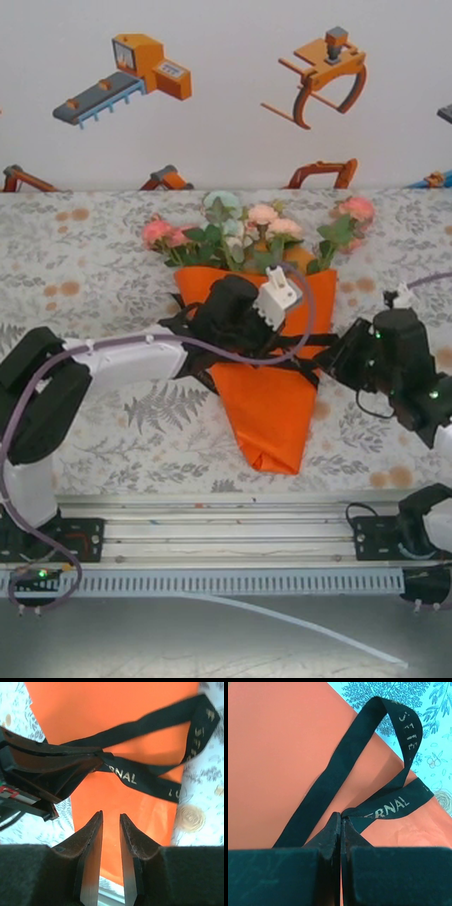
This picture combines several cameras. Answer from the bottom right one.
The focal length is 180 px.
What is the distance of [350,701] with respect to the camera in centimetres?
23.0

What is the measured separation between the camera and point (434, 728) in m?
0.231

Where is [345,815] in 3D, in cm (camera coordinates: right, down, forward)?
(0.4, 1.6, 13.9)

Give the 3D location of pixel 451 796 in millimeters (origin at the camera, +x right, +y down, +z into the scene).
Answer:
(137, 4, 224)

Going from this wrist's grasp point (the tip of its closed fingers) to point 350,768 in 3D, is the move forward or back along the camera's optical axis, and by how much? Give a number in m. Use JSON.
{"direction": "forward", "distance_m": 0.039}

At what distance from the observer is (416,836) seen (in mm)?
183

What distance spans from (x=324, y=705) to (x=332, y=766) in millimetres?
69

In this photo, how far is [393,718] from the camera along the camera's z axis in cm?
17.5

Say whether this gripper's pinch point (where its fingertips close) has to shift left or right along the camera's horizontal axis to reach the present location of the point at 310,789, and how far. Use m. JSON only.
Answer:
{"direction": "left", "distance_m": 0.030}

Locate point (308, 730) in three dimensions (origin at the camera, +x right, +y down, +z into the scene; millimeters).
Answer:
(-34, -66, 192)

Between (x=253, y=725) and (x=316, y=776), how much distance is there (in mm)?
84

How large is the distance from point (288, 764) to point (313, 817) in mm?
59

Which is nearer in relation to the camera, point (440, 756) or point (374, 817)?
point (374, 817)

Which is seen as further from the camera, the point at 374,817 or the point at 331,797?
the point at 331,797

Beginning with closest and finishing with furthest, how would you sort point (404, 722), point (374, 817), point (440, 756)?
point (374, 817) → point (404, 722) → point (440, 756)

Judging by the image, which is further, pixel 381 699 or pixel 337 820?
pixel 381 699

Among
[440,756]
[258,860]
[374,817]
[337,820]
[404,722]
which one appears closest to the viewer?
[258,860]

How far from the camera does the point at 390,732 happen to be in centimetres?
22.8

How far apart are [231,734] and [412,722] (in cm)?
18.0

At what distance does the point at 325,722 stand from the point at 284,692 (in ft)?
0.178

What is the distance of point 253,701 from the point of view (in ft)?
0.619

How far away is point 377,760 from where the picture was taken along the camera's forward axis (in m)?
0.192

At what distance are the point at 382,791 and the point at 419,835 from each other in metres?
0.058

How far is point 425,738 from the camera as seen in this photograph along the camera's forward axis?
230 mm

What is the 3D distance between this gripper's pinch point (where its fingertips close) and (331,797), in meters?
0.039

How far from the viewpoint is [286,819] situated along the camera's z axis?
0.180m

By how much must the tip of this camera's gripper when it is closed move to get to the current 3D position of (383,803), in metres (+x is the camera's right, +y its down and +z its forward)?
(0.036, -0.011, 0.005)
